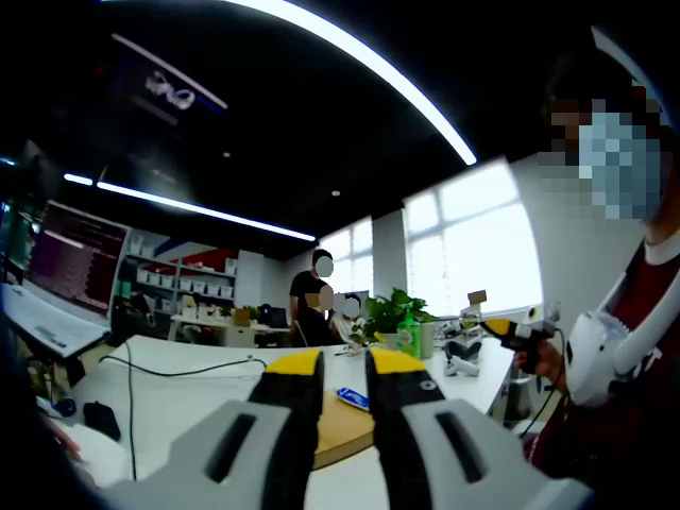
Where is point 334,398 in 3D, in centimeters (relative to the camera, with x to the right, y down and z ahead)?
(-2.7, 31.1, 39.9)

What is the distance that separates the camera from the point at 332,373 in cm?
72.3

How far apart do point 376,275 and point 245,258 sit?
11.704 feet

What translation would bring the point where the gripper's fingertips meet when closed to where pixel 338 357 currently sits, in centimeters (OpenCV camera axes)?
(-4.0, 49.4, 94.2)

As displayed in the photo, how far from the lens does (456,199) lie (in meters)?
2.636

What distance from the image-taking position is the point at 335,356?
3.574 ft

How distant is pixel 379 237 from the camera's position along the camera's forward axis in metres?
3.619

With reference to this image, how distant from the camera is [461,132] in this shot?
7.107 feet

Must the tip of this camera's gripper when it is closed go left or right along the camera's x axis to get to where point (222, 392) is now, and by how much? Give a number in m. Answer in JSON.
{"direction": "left", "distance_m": 0.295}

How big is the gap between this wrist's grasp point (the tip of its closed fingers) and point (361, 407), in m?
0.320

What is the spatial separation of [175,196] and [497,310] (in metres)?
5.465

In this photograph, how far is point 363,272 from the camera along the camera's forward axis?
12.396 feet

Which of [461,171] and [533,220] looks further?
[461,171]

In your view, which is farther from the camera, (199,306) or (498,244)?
(199,306)

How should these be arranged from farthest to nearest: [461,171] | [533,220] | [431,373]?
1. [461,171]
2. [533,220]
3. [431,373]

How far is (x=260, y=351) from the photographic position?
1.072 metres

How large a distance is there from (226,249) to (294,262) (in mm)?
1856

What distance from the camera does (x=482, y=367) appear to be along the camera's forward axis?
60.4cm

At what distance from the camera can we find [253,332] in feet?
9.177

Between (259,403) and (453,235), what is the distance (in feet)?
9.525

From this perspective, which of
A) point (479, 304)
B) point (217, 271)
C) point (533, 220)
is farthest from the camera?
point (217, 271)

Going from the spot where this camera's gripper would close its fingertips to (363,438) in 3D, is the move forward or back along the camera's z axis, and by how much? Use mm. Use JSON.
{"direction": "forward", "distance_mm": 114}

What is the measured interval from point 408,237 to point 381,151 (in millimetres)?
1286

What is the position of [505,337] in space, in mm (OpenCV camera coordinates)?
(290, 155, 309)

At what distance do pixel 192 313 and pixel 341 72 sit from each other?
11.651ft

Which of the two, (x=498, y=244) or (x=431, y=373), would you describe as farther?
(x=498, y=244)

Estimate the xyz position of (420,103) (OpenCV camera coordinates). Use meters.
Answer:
(0.618, -1.253, 1.490)
